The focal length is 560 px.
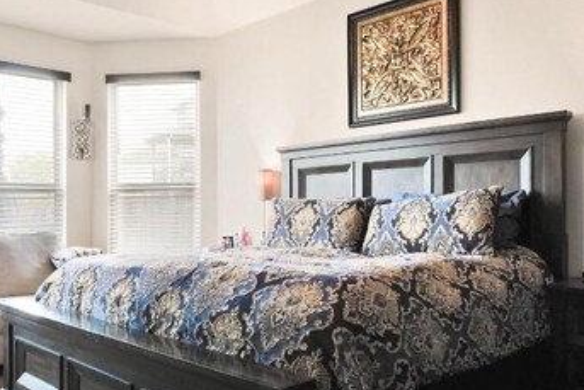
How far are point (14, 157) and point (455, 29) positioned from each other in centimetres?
357

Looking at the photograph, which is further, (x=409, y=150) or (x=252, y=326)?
(x=409, y=150)

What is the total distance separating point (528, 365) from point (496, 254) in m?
0.59

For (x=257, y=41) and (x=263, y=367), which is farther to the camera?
(x=257, y=41)

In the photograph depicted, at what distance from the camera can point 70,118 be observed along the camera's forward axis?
16.4 ft

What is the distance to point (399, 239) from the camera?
10.1 feet

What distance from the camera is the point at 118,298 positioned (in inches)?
89.8

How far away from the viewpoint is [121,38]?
505 cm

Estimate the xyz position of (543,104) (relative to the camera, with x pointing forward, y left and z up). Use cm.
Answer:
(340, -141, 51)

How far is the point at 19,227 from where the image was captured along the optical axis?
4.62 meters

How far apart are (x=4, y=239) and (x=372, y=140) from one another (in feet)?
9.34

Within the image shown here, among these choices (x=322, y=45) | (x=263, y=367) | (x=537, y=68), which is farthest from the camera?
(x=322, y=45)

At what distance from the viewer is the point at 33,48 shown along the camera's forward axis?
4.75 metres

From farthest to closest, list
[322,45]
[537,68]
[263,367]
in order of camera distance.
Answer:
[322,45]
[537,68]
[263,367]

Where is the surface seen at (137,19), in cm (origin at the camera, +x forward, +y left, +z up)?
(454, 127, 143)

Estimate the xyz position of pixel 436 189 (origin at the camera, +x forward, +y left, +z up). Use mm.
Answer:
(3602, -877, 26)

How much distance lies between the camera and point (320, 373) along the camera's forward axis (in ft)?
5.28

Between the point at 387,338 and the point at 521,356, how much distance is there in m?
1.36

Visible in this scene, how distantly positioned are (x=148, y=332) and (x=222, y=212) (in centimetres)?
295

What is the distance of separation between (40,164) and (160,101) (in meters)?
1.23

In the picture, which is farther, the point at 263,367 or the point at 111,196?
the point at 111,196

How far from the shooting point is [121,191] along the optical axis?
202 inches

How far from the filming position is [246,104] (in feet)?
16.2
